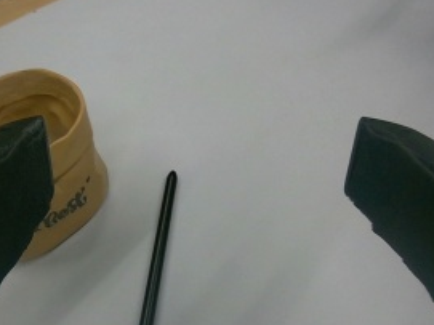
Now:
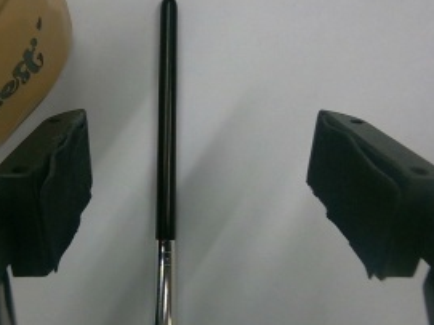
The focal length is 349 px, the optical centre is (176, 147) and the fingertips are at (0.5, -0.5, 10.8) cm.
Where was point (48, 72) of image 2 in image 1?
[88, 209]
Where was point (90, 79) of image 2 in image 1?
[114, 219]
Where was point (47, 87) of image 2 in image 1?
[85, 219]
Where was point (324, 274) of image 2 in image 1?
out of view
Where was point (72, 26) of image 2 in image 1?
[109, 186]
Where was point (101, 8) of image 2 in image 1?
[129, 177]
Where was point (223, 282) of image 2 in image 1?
out of view
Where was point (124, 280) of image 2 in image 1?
out of view
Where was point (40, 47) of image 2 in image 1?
[86, 192]
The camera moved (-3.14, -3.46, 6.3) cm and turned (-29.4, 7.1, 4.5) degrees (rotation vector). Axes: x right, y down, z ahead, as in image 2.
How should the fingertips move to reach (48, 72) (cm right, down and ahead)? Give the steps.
Match in image 1: (88, 209)
Lens distortion: small
With the camera's turn undone = (88, 209) rotated by (29.4, -7.1, -4.5) degrees = (33, 33)
Parallax in y = 33 − 72 = -39 px
Pixels from centre = 33 − 147 = -114 px
Depth = (focal length × move down − pixels from centre × move ahead) ÷ parallax = (349 × (-3.46) − (-114) × 6.3) ÷ (-39) = (-1207.54 − (-718.2)) ÷ (-39) = -489.34 ÷ (-39) = 12.5 cm
Right of the camera = (x − centre x) × depth ÷ focal length = (48 − 176) × 12.5 ÷ 349 = -4.6 cm
Down from the camera = (y − centre y) × depth ÷ focal length = (72 − 147) × 12.5 ÷ 349 = -2.7 cm
From the fingertips = (right, down, depth) − fingertips = (-4.6, -2.7, 12.5) − (0.5, -0.5, 10.8) = (-5.1, -2.2, 1.7) cm
Between the fingers? no
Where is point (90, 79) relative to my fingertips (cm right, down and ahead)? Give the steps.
Match in image 1: (114, 219)
Lens distortion: small
With the camera's turn undone = (114, 219) rotated by (29.4, -7.1, -4.5) degrees = (64, 42)
Parallax in y = 42 − 79 = -37 px
Pixels from centre = 42 − 147 = -105 px
Depth = (focal length × move down − pixels from centre × move ahead) ÷ parallax = (349 × (-3.46) − (-105) × 6.3) ÷ (-37) = (-1207.54 − (-661.5)) ÷ (-37) = -546.04 ÷ (-37) = 14.8 cm
Right of the camera = (x − centre x) × depth ÷ focal length = (90 − 176) × 14.8 ÷ 349 = -3.6 cm
Down from the camera = (y − centre y) × depth ÷ focal length = (79 − 147) × 14.8 ÷ 349 = -2.9 cm
From the fingertips = (right, down, depth) − fingertips = (-3.6, -2.9, 14.8) − (0.5, -0.5, 10.8) = (-4.1, -2.4, 4.0) cm
Between the fingers? no
